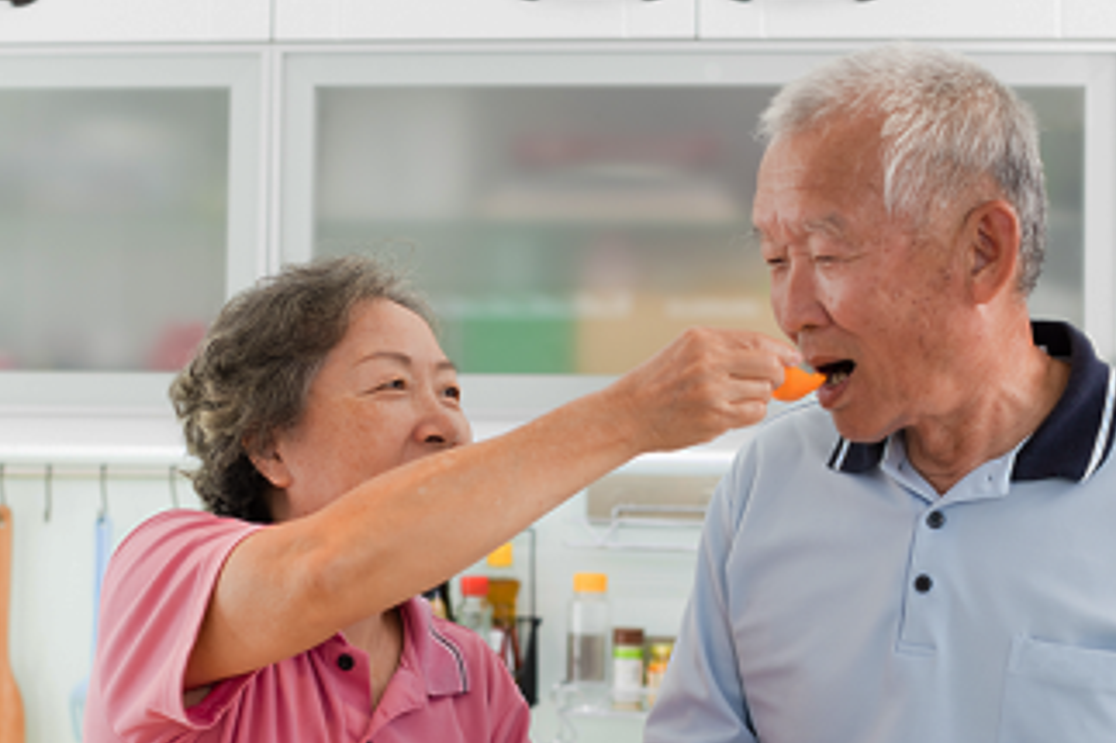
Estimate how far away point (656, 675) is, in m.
2.67
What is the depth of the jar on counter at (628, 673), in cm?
263.1
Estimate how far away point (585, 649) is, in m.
2.71
